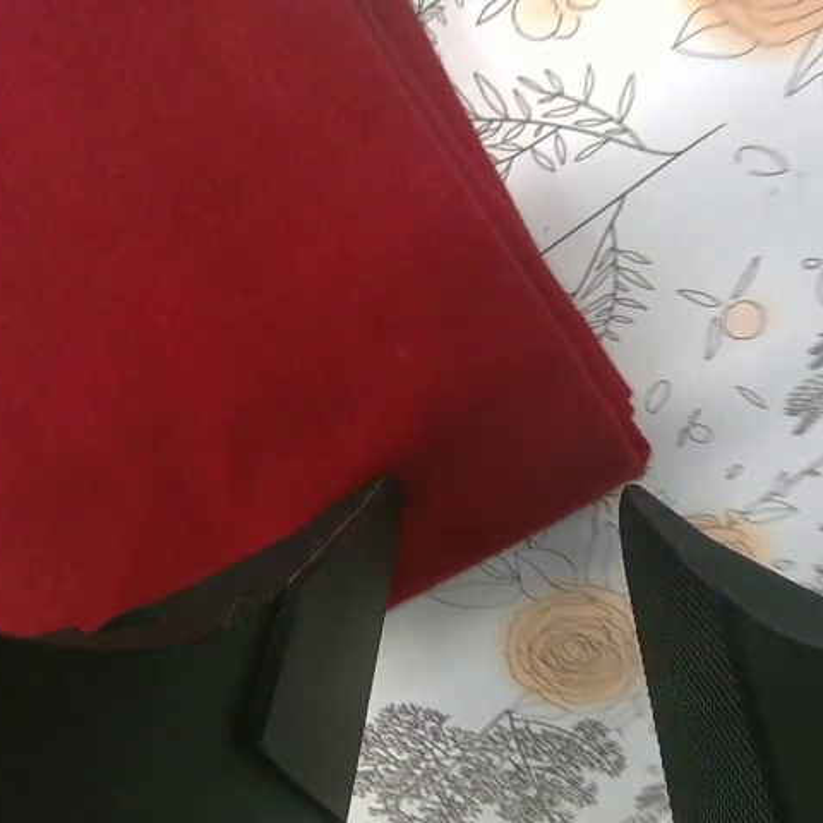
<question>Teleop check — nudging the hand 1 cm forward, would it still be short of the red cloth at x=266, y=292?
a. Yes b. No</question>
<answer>a.</answer>
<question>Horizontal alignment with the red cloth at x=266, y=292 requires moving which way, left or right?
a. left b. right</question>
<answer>a.</answer>
